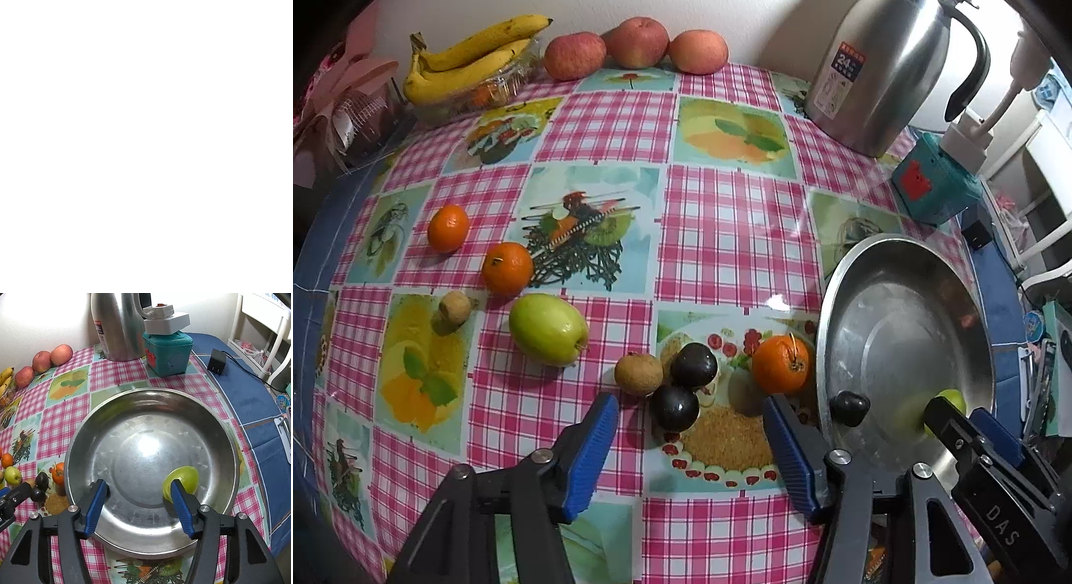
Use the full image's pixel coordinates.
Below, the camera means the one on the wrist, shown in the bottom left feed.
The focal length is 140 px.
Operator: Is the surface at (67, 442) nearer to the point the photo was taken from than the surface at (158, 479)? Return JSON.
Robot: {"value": false}
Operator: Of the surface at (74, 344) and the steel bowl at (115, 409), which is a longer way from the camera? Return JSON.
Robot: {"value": "surface at (74, 344)"}
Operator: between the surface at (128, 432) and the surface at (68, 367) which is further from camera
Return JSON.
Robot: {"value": "surface at (68, 367)"}
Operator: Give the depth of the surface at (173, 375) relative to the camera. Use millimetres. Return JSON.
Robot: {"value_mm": 269}
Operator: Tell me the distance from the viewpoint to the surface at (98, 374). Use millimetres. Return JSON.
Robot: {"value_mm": 280}
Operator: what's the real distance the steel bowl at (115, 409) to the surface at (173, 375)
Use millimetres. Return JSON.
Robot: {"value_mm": 152}
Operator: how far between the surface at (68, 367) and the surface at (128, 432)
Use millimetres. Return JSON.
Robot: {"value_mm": 295}
